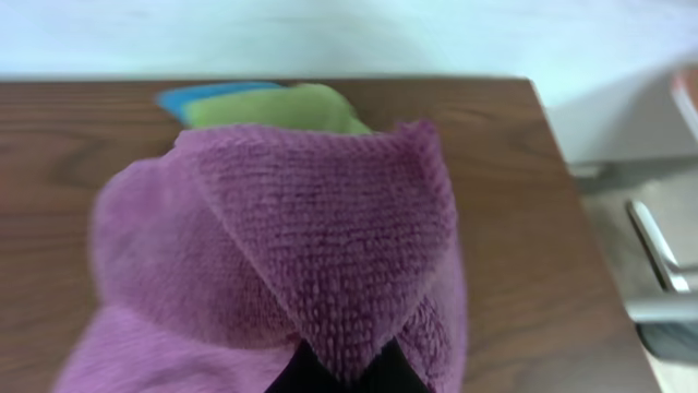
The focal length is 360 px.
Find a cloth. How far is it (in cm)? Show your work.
Location: (303, 107)
Edge pixels: (189, 102), (352, 110)
Size in the image = √((352 − 189)² + (110 − 102)²) = 163 px
Physical size ≈ 14.5 cm
Depth = focal length × physical size / size in the image = 360 × 14.5 / 163 = 32.0 cm
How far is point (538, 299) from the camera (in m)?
0.37
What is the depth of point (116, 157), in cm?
31.1
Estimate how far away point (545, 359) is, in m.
0.35
